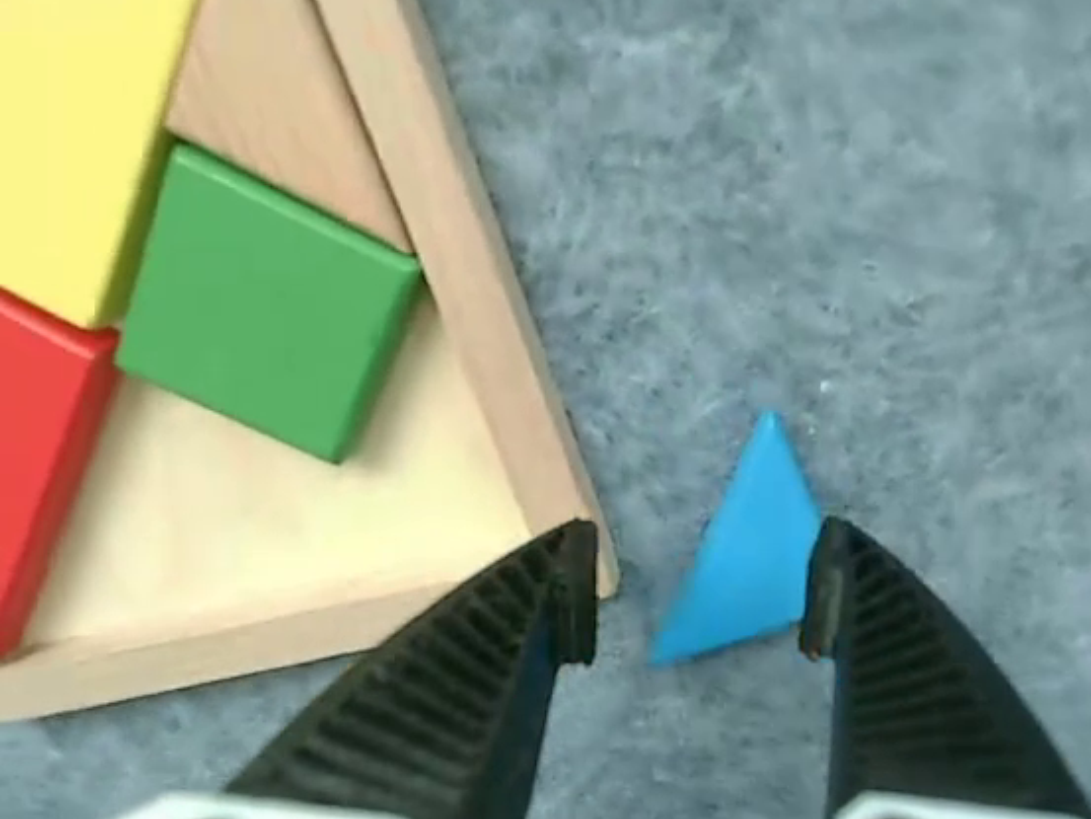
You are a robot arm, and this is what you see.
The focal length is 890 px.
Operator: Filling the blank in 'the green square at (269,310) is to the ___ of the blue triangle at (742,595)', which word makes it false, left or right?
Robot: Right.
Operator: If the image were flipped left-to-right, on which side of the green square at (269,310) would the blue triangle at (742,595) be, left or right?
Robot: Left.
